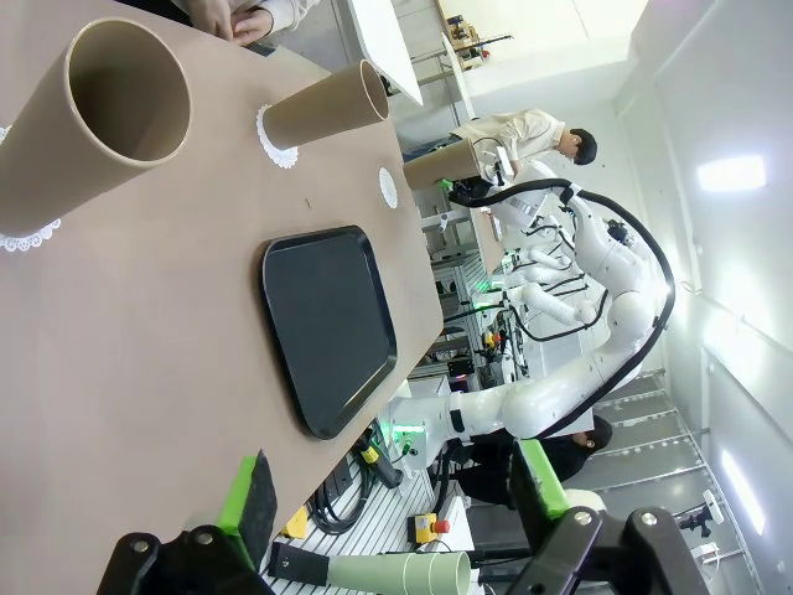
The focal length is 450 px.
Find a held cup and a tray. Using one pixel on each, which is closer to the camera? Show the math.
Held cup: pixel (442, 164), depth ≈ 97.7 cm
Tray: pixel (326, 324), depth ≈ 62.7 cm
Compare the depths: 62.7 < 97.7
Closer to the camera: tray
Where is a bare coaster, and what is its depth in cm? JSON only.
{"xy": [388, 190], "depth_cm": 99.3}
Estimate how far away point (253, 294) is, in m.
0.491
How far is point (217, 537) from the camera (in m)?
0.093
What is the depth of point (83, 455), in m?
0.258
